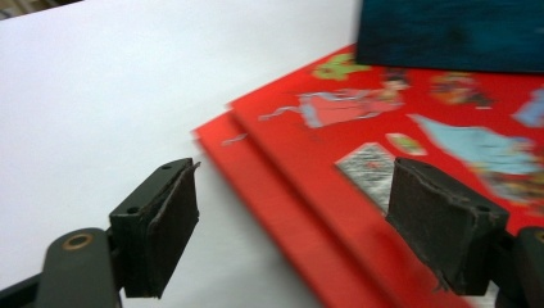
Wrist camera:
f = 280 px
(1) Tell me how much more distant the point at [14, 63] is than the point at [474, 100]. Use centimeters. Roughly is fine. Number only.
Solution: 11
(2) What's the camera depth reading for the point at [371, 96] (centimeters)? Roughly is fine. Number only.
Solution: 17
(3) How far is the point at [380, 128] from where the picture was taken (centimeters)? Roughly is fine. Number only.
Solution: 15
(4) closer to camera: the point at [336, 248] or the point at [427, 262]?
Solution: point at [427, 262]
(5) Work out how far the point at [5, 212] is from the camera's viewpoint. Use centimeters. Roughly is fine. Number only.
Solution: 17
